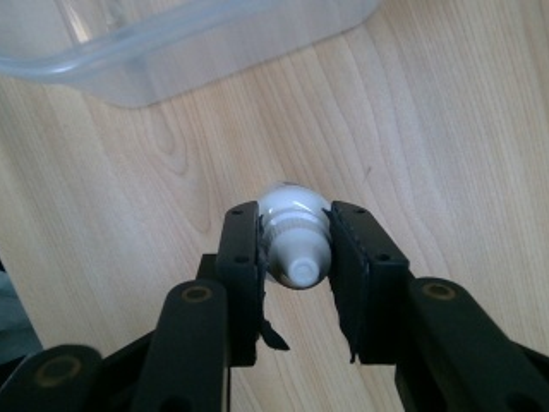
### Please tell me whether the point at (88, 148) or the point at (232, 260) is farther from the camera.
point at (88, 148)

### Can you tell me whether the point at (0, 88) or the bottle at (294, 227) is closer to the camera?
bottle at (294, 227)

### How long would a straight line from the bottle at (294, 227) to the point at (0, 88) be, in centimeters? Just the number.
20.1

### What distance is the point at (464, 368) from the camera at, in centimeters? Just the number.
5.2

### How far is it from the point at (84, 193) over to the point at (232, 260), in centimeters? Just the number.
16.8

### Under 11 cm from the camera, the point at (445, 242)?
no

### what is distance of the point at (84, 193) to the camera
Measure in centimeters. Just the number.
21.0

